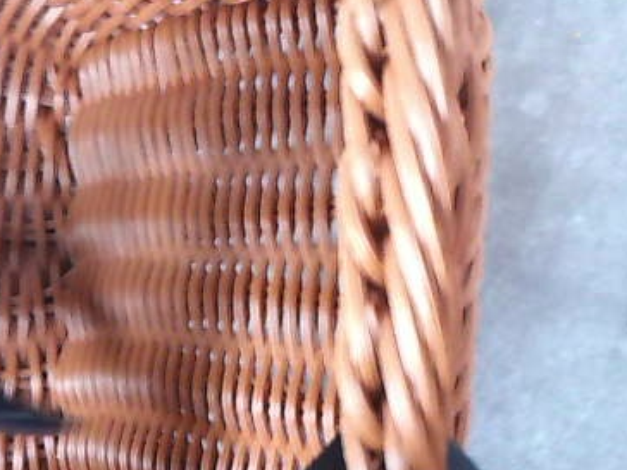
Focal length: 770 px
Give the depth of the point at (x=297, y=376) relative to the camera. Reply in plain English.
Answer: It's roughly 0.194 m from the lens.
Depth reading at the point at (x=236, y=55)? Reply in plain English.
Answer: Looks like 0.224 m.
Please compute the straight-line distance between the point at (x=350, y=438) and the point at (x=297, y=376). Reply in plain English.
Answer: It comes to 0.098 m.
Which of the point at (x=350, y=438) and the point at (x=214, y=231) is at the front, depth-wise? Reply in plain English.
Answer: The point at (x=350, y=438), I think.
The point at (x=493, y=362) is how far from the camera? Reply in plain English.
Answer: Depth: 0.244 m.
